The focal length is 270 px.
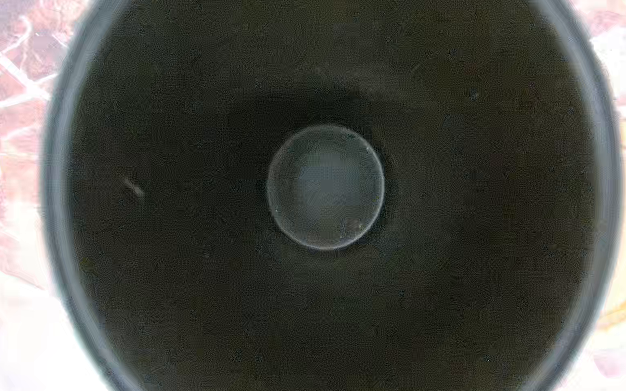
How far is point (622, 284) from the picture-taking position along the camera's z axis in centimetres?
13.3

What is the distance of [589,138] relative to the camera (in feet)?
0.13

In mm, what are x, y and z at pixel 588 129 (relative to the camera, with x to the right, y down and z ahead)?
(42, -9, 41)

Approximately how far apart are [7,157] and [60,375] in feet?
0.43

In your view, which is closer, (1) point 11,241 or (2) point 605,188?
(2) point 605,188

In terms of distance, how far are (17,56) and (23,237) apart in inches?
3.99

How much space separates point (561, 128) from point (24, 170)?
0.821 feet

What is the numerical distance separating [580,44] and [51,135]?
8.2cm

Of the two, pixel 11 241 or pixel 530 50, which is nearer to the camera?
pixel 530 50

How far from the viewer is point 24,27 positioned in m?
0.17

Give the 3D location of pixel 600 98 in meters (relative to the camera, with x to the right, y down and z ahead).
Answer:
(0.042, -0.013, 0.039)

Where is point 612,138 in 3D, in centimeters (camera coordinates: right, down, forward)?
(4.4, -0.8, 3.9)

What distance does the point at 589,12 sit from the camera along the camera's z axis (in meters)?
0.14

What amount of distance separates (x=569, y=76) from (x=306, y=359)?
76 millimetres

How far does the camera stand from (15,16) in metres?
0.17

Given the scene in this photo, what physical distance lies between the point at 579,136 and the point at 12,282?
272 millimetres

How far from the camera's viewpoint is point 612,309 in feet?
0.44

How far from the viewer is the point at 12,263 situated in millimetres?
175

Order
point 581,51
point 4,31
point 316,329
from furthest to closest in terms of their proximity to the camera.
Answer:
point 4,31
point 316,329
point 581,51

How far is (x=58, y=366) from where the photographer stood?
17.5 centimetres

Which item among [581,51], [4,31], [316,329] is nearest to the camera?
[581,51]

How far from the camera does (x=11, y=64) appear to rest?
168 millimetres

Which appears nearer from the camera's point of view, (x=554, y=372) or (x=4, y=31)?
(x=554, y=372)
